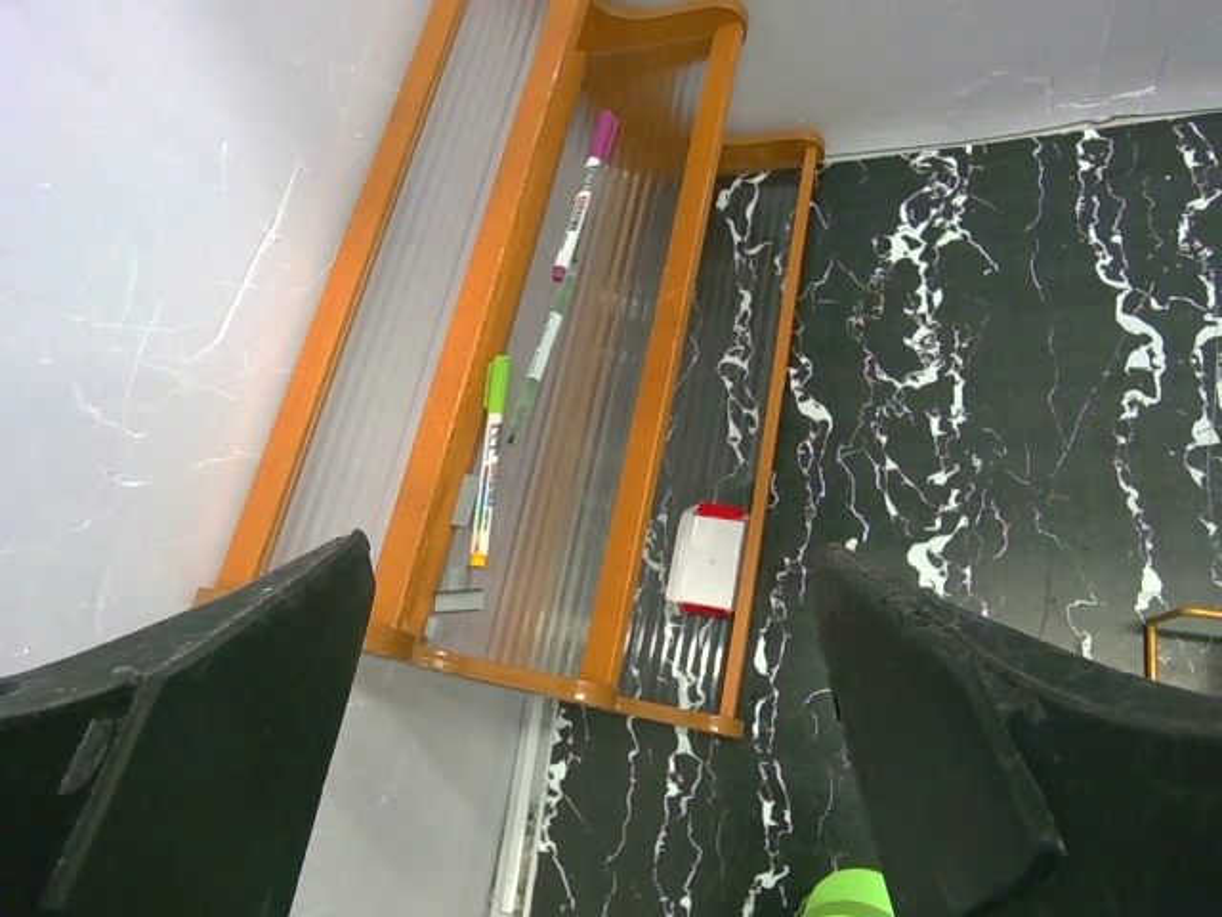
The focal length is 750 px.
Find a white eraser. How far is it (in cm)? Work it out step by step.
Position in the image: (707, 560)
Edges: (697, 614), (714, 503)
Apparent size = √((714 − 697)² + (614 − 503)²) = 112 px
Physical size ≈ 8.2 cm
Distance from the camera = focal length × physical size ÷ apparent size = 750 × 8.2 ÷ 112 = 54.9 cm
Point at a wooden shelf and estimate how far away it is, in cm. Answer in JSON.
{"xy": [573, 365], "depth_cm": 48.9}
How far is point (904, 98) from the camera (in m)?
0.595
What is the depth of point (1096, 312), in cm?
52.2
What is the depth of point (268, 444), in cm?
35.7
